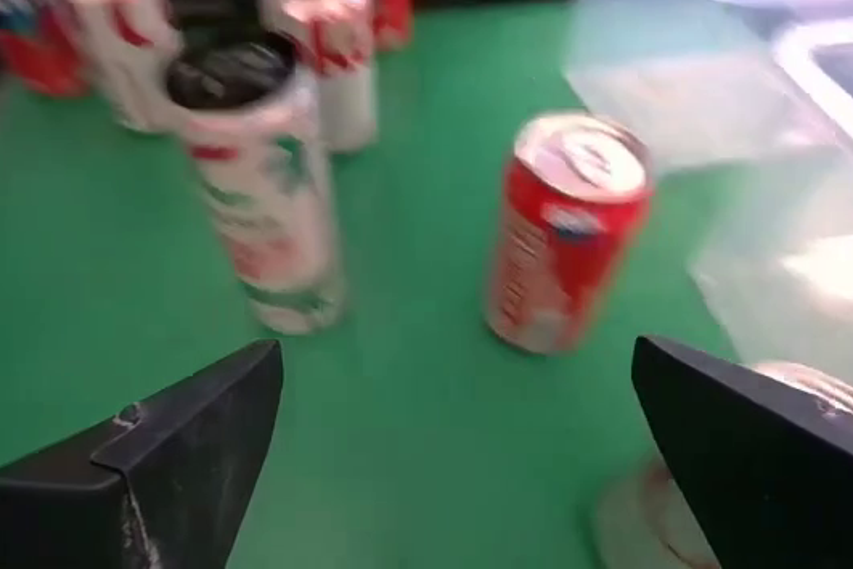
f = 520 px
The width across the silver-and-red can near (579, 180) works out to 2 in.
The true length of the silver-and-red can near (579, 180), not its pixel size, is 5 in.
The depth of the silver-and-red can near (579, 180) is 8 in.
